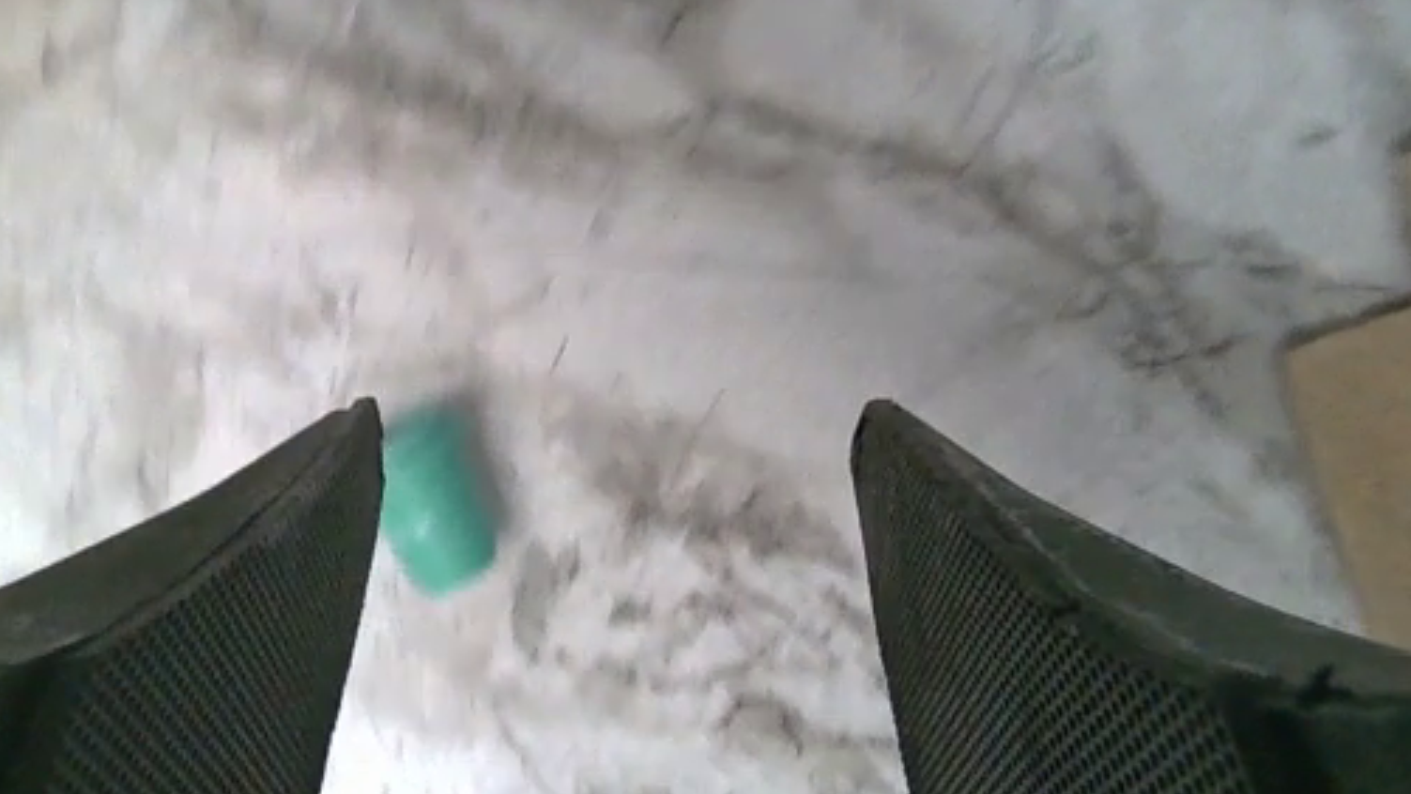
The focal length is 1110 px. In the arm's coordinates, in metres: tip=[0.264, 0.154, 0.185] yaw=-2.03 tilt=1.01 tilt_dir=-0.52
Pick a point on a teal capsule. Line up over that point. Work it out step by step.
Teal capsule: at (437, 522)
Going straight down, the gripper lands at: (559, 442)
Offset right in the image ≈ -0.033 m
Offset up in the image ≈ -0.022 m
Image right, in the arm's axes = (cos(yaw), sin(yaw)) = (cos(-2.03), sin(-2.03)) = (-0.443, -0.896)
Image up, in the arm's axes = (-sin(yaw), cos(yaw)) = (0.896, -0.443)
Move = offset right × image right + offset up × image up = -0.033 × (-0.443, -0.896) + (-0.022) × (0.896, -0.443) = (-0.005, 0.039) m
New position = tip + move = (0.264, 0.154) + (-0.005, 0.039) = (0.259, 0.193) m
Distance to move = √((-0.005)² + 0.039²) = 0.039 m
Already lined up (within 0.02 m)? 0.039 ≥ 0.02, so no
